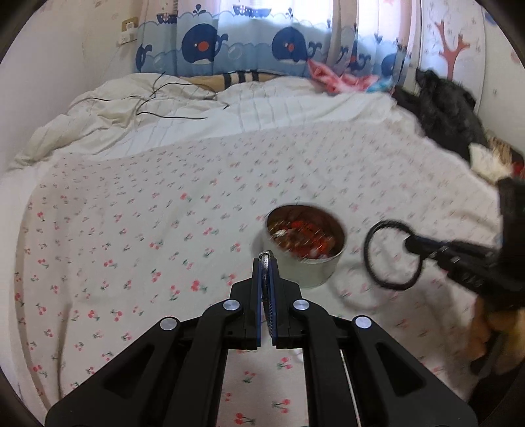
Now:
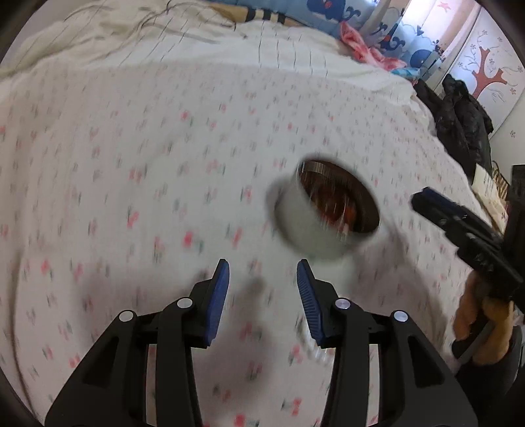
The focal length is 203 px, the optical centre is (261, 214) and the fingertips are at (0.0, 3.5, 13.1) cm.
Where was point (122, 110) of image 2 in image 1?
[136, 195]
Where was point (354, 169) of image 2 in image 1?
[331, 204]
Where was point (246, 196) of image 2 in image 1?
[236, 249]
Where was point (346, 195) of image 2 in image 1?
[321, 230]
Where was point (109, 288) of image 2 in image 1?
[142, 325]
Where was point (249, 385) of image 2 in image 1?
[245, 387]
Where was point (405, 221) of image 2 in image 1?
[388, 234]
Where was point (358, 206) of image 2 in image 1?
[335, 235]
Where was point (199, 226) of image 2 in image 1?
[203, 275]
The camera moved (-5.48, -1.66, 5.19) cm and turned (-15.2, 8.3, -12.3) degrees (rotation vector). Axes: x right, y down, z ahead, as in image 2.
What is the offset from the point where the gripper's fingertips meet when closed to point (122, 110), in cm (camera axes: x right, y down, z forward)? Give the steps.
Same point in image 1: (136, 195)
Lens distortion: too large to triangulate
Depth by eye ≈ 19.6 cm
Right of the camera ≈ -18.4 cm
Down from the camera ≈ -13.9 cm
Offset = (right, down, depth) − fingertips = (-18.4, -13.9, 19.6) − (0.0, 3.5, 13.1) = (-18.4, -17.4, 6.5) cm
Between the fingers? no
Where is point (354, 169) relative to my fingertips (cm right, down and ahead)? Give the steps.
Same point in image 1: (331, 204)
Lens distortion: too large to triangulate
Depth by eye ≈ 27.0 cm
Right of the camera ≈ 13.7 cm
Down from the camera ≈ -6.6 cm
Offset = (right, down, depth) − fingertips = (13.7, -6.6, 27.0) − (0.0, 3.5, 13.1) = (13.7, -10.1, 13.9) cm
Between the fingers? no
